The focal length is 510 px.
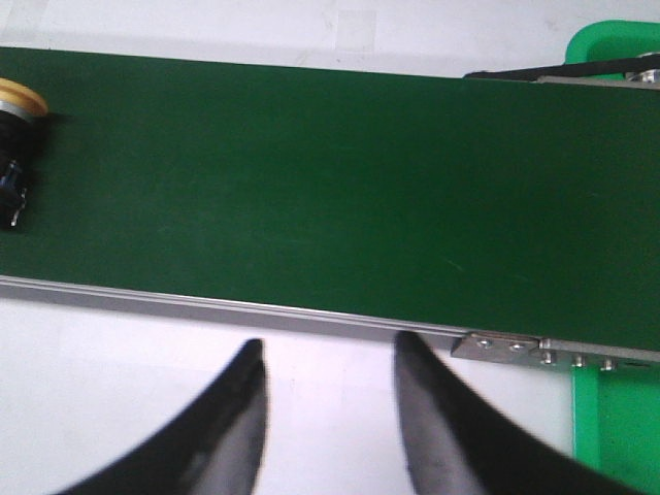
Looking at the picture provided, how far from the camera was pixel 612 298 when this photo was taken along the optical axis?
0.26 metres

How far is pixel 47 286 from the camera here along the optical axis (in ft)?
0.90

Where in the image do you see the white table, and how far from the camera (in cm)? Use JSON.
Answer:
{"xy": [124, 360], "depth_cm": 32.4}

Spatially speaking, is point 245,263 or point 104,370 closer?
point 245,263

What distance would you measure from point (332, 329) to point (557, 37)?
0.29 metres

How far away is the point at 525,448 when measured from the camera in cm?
7.0

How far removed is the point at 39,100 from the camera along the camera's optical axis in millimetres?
299

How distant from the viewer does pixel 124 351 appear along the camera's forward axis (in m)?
0.33

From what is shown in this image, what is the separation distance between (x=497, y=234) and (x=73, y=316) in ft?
0.89

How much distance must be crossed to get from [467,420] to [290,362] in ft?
0.82

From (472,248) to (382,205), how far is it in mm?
53

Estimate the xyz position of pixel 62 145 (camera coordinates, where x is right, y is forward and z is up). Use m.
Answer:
(-0.157, 0.304, 0.053)

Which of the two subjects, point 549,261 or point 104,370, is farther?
point 104,370

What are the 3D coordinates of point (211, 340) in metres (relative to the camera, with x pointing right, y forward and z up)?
(-0.074, 0.328, -0.068)

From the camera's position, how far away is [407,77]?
1.010ft

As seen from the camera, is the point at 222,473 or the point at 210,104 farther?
the point at 210,104

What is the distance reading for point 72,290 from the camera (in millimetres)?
277

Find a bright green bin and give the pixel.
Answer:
[619,52]

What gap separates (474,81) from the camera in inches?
11.98
